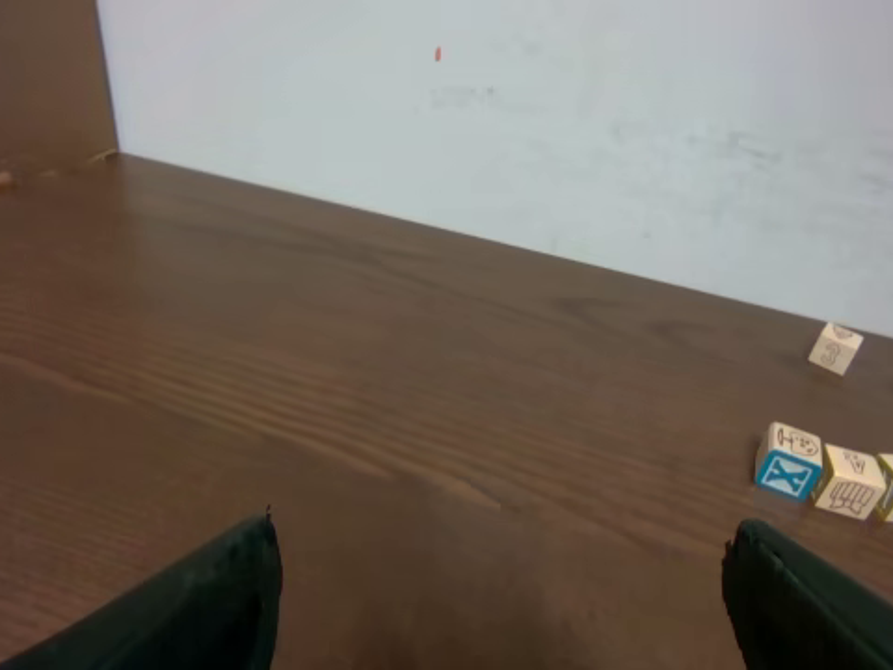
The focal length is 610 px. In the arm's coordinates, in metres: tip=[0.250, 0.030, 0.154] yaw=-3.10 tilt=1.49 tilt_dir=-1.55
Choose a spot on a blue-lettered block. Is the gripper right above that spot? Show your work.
Blue-lettered block: at (787, 455)
Spot straight below the gripper: below the picture
Error right in the picture ≈ 0.197 m
Error up in the picture ≈ 0.206 m
Picture right, in the arm's axes = (cos(yaw), sin(yaw)) = (cos(-3.10), sin(-3.10)) = (-0.999, -0.042)
Picture up, in the arm's axes = (-sin(yaw), cos(yaw)) = (0.042, -0.999)
Move = error right × picture right + error up × picture up = 0.197 × (-0.999, -0.042) + 0.206 × (0.042, -0.999) = (-0.188, -0.214) m
Goal = tip + move = (0.250, 0.030) + (-0.188, -0.214) = (0.062, -0.184) m
Distance to move = √((-0.188)² + (-0.214)²) = 0.285 m
Lined up (within 0.02 m)? 0.285 ≥ 0.02, so no
